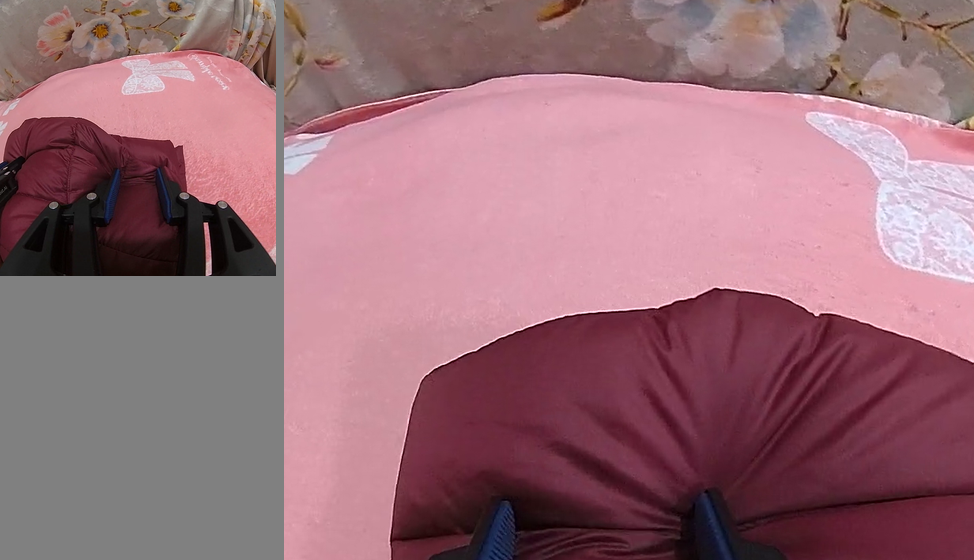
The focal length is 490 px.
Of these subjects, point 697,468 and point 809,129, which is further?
point 809,129

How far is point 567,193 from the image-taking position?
32.7 centimetres

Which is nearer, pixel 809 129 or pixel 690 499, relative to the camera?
pixel 690 499

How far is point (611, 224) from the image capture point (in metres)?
0.30

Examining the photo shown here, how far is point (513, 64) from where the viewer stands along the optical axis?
0.48 metres

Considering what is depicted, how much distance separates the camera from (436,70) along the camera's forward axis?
0.47 m

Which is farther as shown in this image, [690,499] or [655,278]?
[655,278]

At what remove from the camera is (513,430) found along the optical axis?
115 mm

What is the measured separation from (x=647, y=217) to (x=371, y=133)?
0.31 m

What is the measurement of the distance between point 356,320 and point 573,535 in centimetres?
20.6

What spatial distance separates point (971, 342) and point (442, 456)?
0.909 feet

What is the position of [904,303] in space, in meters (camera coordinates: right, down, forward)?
(0.162, 0.006, 0.257)

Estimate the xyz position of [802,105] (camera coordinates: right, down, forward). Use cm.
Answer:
(18.6, -19.6, 48.8)

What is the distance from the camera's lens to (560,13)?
16.99 inches

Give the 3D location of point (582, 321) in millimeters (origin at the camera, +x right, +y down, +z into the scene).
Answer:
(-13, 12, 136)

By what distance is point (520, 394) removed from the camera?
121 mm

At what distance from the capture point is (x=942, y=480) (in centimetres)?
9.6

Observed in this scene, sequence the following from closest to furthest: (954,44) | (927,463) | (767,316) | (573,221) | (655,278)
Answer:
(927,463)
(767,316)
(655,278)
(573,221)
(954,44)

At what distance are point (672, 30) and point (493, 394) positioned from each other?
451 millimetres

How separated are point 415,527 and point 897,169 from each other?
0.46 metres

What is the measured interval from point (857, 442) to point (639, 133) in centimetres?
32.4

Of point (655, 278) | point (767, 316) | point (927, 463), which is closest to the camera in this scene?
point (927, 463)

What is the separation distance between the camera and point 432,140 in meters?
0.40
